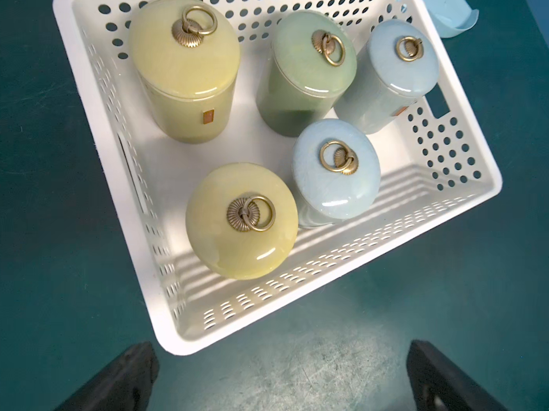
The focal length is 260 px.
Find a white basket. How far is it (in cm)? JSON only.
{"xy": [201, 305], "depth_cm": 23.7}
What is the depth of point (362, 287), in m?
0.290
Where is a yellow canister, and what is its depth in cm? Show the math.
Pixel: (185, 52)
Edges: (144, 84), (239, 48)
Size in the image = √((239 − 144)² + (84 − 48)²) = 102 px
Real size ≈ 7.4 cm
Distance = focal length × real size / size in the image = 260 × 7.4 / 102 = 18.9 cm
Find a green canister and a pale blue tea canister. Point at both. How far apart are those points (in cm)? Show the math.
Green canister: pixel (310, 70), depth ≈ 21.5 cm
Pale blue tea canister: pixel (333, 187), depth ≈ 19.9 cm
Difference in the image plane ≈ 9.2 cm
Depth difference = 21.5 − 19.9 = 1.6 cm
Distance = √(difference in the image plane² + depth difference²) = √(9.2² + 1.6²) = 9.3 cm
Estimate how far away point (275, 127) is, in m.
0.282
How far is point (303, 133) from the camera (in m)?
0.207
